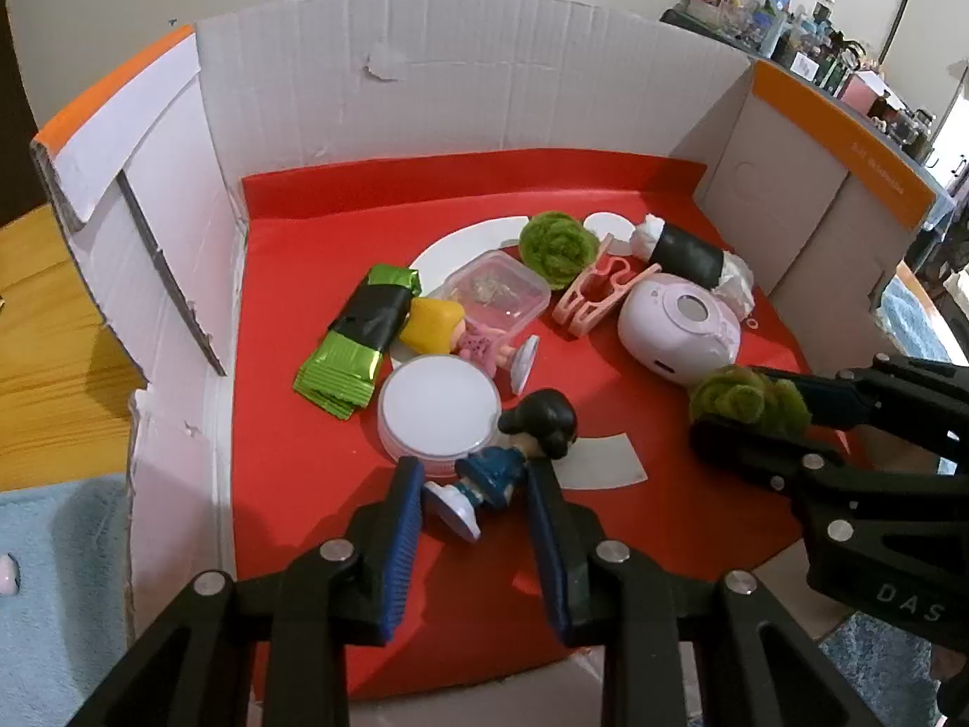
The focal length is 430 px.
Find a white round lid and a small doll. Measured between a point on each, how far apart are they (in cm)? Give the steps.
White round lid: pixel (439, 407), depth ≈ 12.7 cm
Small doll: pixel (436, 328), depth ≈ 14.2 cm
Offset in the image plane ≈ 2.5 cm
Depth offset = 14.2 - 12.7 = 1.5 cm
Straight-line distance = √(offset in the image plane² + depth offset²) = √(2.5² + 1.5²) = 2.9 cm
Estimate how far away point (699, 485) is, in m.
0.13
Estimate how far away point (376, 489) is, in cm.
12.2
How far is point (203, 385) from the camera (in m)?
0.12
